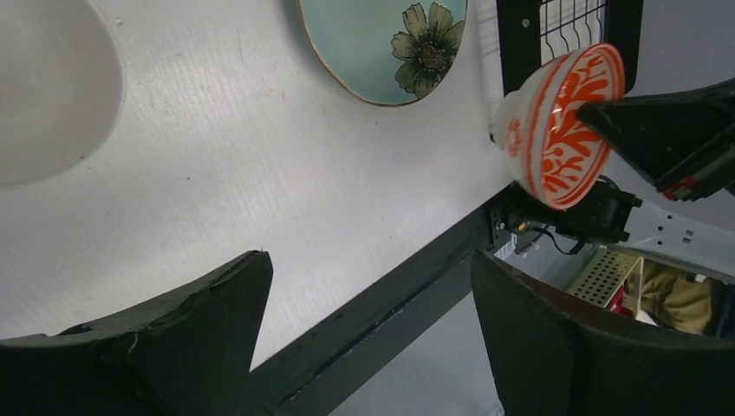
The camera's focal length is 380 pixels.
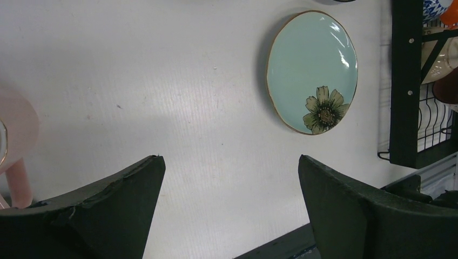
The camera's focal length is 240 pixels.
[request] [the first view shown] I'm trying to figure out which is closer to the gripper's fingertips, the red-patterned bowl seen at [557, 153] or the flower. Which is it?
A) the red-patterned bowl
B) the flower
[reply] A
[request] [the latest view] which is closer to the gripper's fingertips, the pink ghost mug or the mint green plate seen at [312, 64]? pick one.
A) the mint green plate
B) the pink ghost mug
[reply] B
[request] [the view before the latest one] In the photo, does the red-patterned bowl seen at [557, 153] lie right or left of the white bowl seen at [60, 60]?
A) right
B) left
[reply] A
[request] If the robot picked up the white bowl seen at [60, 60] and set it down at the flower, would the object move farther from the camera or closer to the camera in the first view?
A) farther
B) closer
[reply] A
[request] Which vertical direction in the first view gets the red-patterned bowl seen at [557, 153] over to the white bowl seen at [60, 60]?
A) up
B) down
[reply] A
